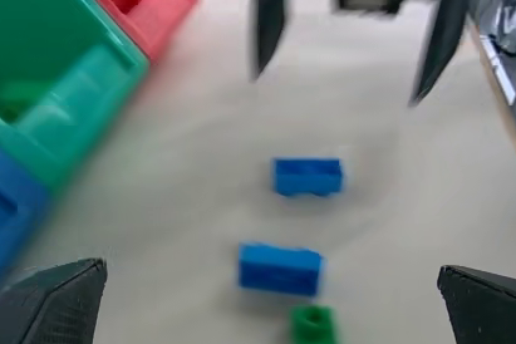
Please estimate the real-world length of the blue block @ <268, 268>, taking its longest visible dimension. -> approx. 3 cm
Is the blue block @ <268, 268> small enough across to fit a 3 cm opening? Reply YES or NO. -> YES
Distance of the blue block @ <268, 268> from the lens? -> approx. 19 cm
